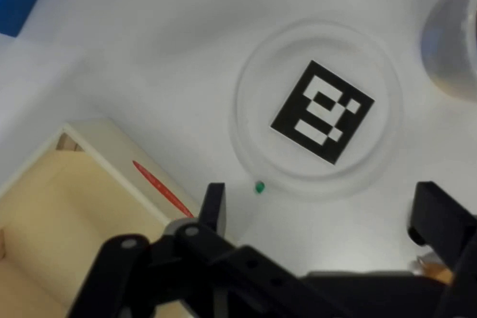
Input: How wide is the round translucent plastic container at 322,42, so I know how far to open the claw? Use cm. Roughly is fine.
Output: 12
